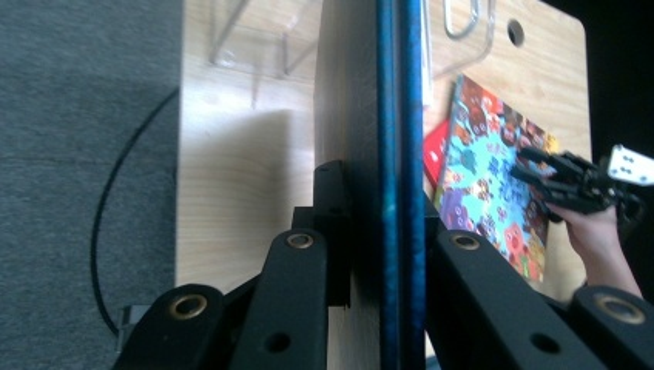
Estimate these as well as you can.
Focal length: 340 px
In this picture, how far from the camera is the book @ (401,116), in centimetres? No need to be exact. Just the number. 7
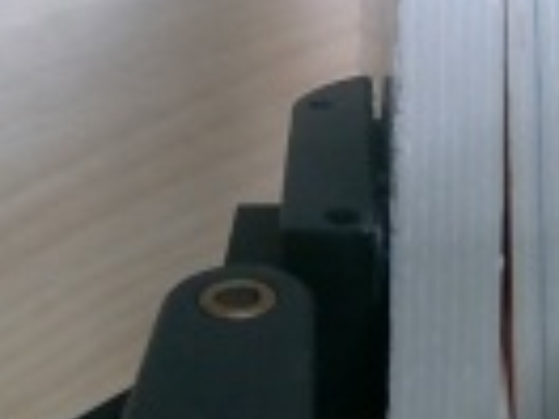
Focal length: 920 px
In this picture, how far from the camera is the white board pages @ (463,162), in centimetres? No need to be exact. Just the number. 8
